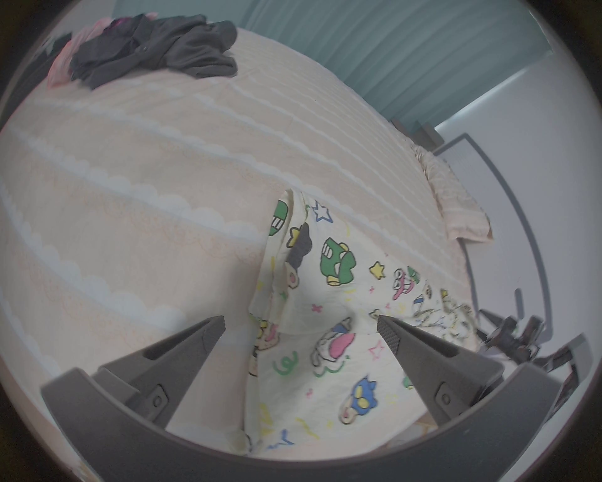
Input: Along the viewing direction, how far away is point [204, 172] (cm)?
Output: 12.5
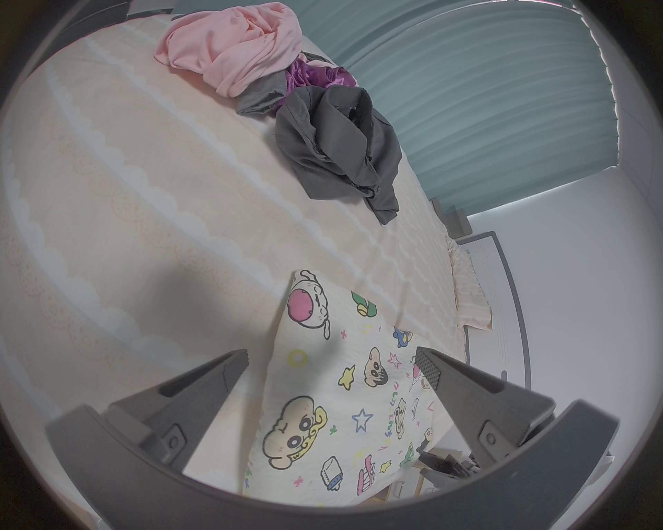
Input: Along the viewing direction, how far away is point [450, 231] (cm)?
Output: 160.5
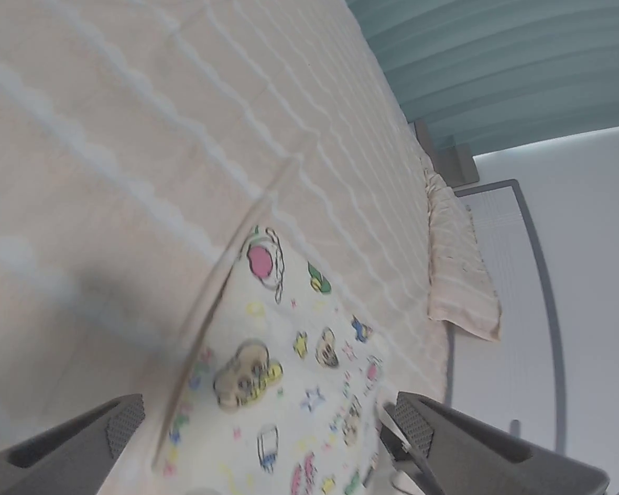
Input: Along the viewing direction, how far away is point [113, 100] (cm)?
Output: 14.5
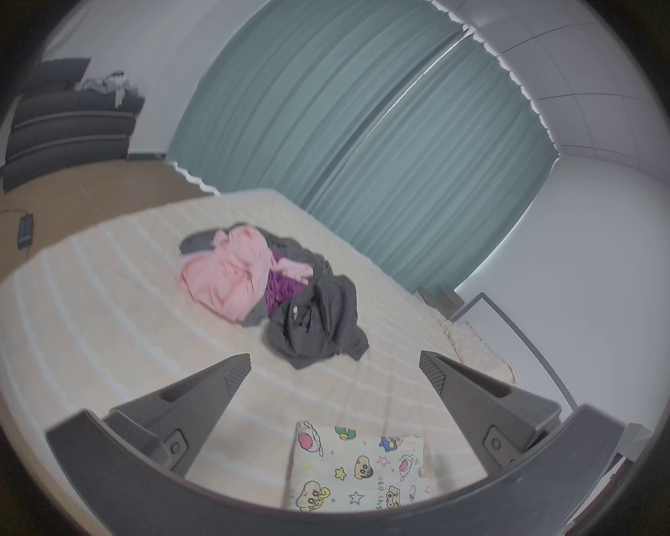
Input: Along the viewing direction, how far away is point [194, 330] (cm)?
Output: 24.2
